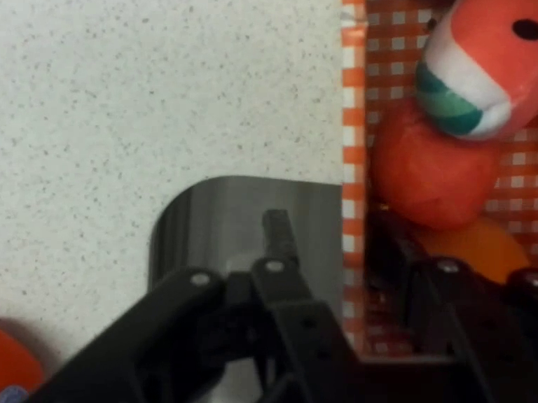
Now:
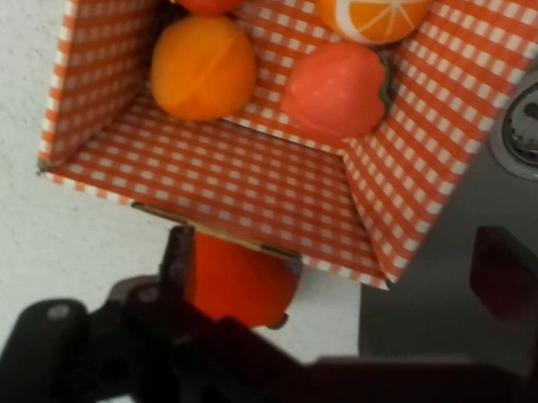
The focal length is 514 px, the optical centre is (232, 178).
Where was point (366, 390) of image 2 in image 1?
on the gripper
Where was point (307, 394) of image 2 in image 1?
on the gripper
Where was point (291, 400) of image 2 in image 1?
on the gripper
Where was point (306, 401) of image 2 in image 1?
on the gripper
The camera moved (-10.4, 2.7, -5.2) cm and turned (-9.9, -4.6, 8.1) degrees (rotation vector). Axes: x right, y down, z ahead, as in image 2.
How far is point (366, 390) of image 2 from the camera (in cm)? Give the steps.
Same point in image 1: it moves with the camera, so can't triangulate
Depth ≈ 8.6 cm
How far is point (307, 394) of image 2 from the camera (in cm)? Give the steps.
Same point in image 1: it moves with the camera, so can't triangulate
Depth ≈ 7.8 cm
